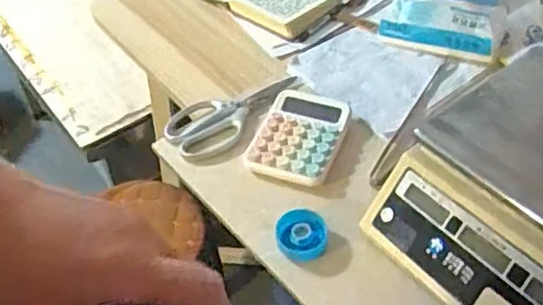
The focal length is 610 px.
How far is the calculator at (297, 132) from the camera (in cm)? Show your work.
Edge pixels: (312, 93), (285, 182)
True span ~ 12.1 cm
Span in the image = sqrt((312 - 285)**2 + (182 - 93)**2) = 93 px
Distance = focal length * true span / span in the image = 610 * 12.1 / 93 = 79.4 cm
